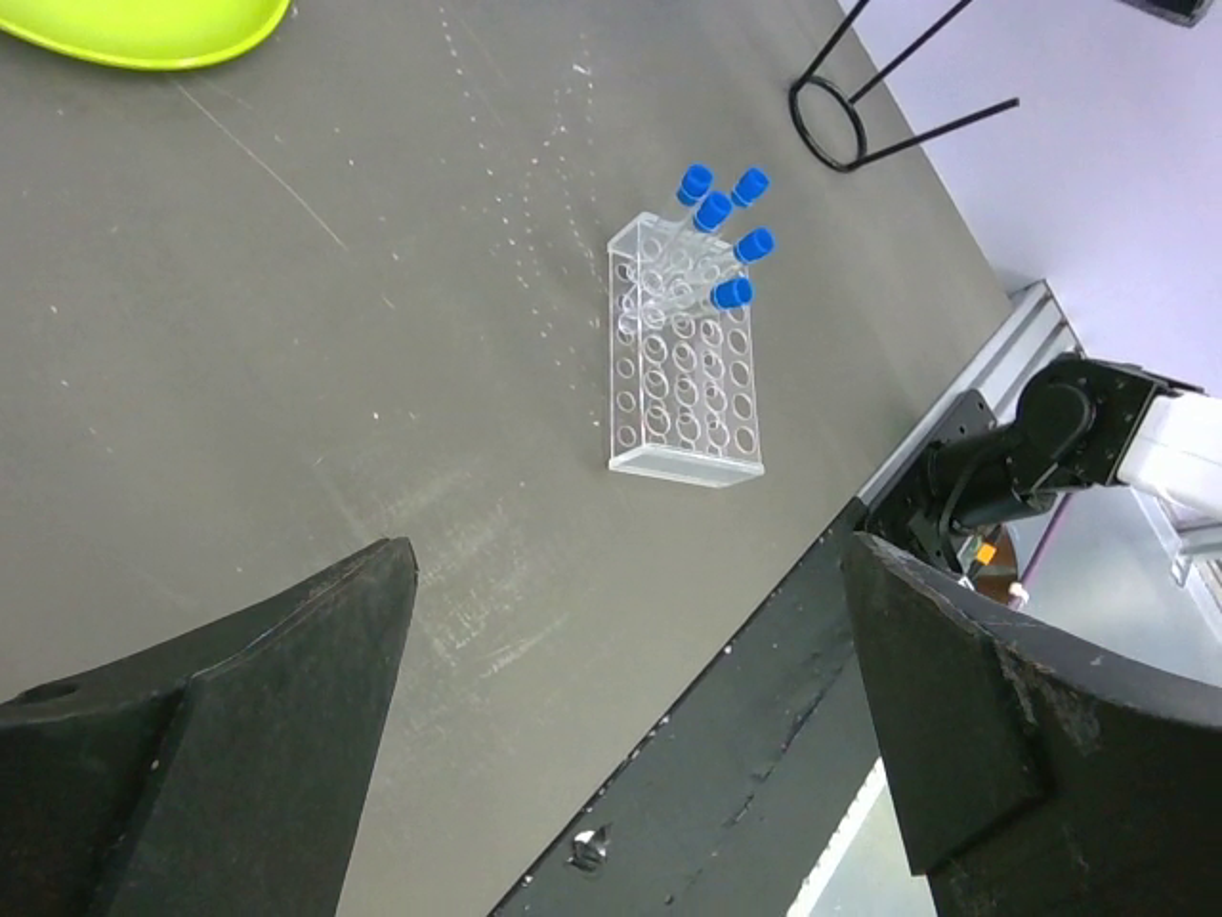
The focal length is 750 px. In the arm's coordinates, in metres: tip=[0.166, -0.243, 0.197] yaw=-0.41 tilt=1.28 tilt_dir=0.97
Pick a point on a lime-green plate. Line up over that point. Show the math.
Lime-green plate: pixel (117, 33)
Where the gripper would land: (375, 643)
Gap right in the picture ≈ -0.134 m
Gap up in the picture ≈ 0.224 m
Picture right, in the arm's axes = (cos(yaw), sin(yaw)) = (cos(-0.41), sin(-0.41)) = (0.917, -0.399)
Picture up, in the arm's axes = (-sin(yaw), cos(yaw)) = (0.399, 0.917)
Move = gap right × picture right + gap up × picture up = -0.134 × (0.917, -0.399) + 0.224 × (0.399, 0.917) = (-0.034, 0.259) m
New position = tip + move = (0.166, -0.243) + (-0.034, 0.259) = (0.132, 0.016) m
Distance to move = √((-0.034)² + 0.259²) = 0.261 m
Lined up already (within 0.02 m)? 0.261 ≥ 0.02, so no
